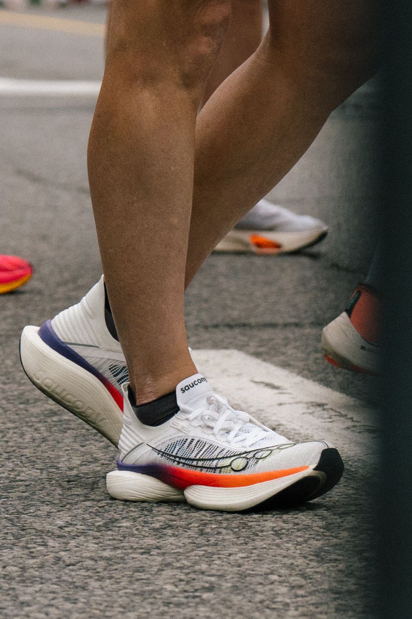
I'd like the distance from the camera to the saucony running shoe @ (216, 457).
Options: 9 feet | 13 feet | 6 feet

6 feet

Depth of the surface at (324, 84) from the viewer?
Options: 20 feet | 6 feet | 11 feet | 37 feet

6 feet

Give the depth of the shoe outsole @ (234, 496) relative to the camera. I need it in feet. Roughly is fine.

5 feet.

What's the depth of the surface at (387, 58) in this frame?
Options: 1 foot | 5 feet | 3 feet | 2 feet

3 feet

Tell me if the surface at (198, 525) is beyond 8 feet from the camera.
Options: No | Yes

No

More than 3 feet between the camera and the surface at (218, 207)?
Options: Yes | No

Yes

Estimate the real-world distance between the shoe outsole @ (234, 496) and the surface at (218, 207). I need it in feet. Roughly is fine.

1 foot.

Calculate the distance from the surface at (387, 58) to the saucony running shoe @ (216, 457).
Options: 3 feet | 6 feet | 12 feet

3 feet

